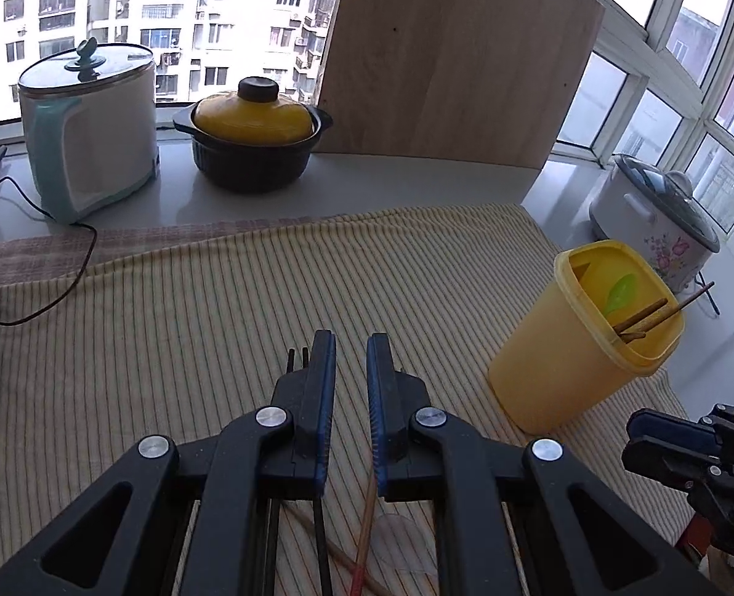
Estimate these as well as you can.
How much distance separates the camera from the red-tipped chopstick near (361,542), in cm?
22.0
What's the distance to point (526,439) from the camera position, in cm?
30.6
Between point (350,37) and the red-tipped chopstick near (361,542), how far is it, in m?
0.546
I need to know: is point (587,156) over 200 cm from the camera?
Nope.
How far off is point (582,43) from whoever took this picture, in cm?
53.9
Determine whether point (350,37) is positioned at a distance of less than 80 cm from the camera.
Yep.
